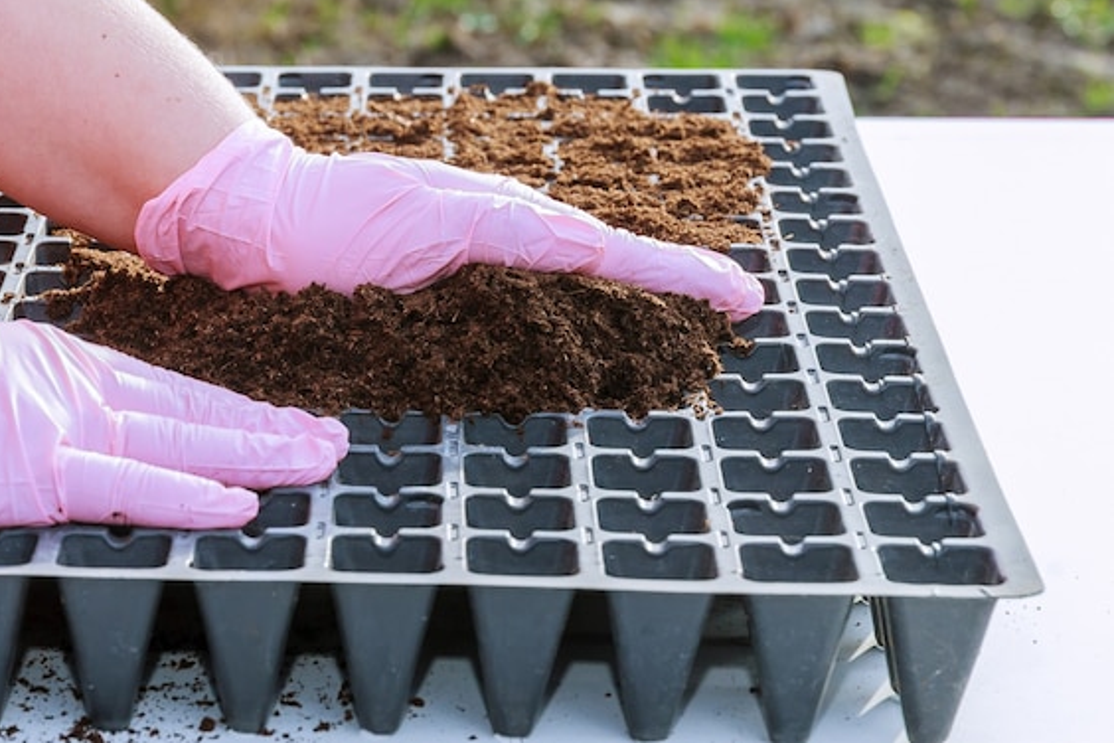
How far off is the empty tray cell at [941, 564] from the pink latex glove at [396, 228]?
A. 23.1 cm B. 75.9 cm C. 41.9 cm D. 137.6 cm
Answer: A
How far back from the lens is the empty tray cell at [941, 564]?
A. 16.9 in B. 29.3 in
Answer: B
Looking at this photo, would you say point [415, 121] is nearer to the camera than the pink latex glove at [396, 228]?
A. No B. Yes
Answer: A
